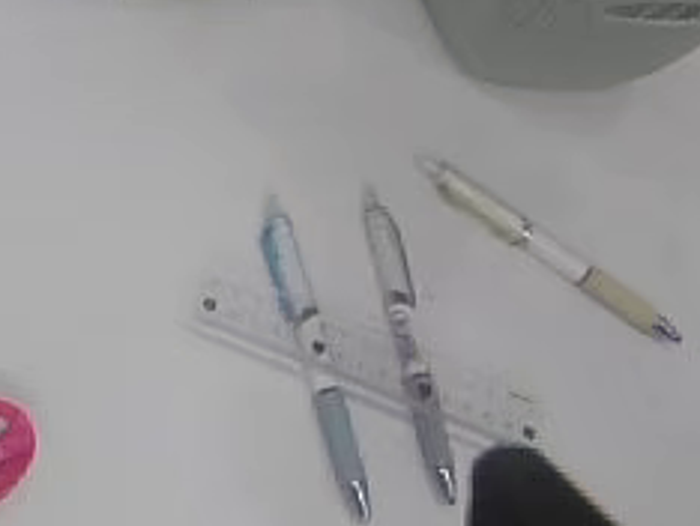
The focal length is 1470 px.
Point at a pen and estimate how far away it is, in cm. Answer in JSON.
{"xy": [450, 180], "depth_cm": 69.3}
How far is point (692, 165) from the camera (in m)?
0.764
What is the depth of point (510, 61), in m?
0.723
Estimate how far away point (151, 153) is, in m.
0.649
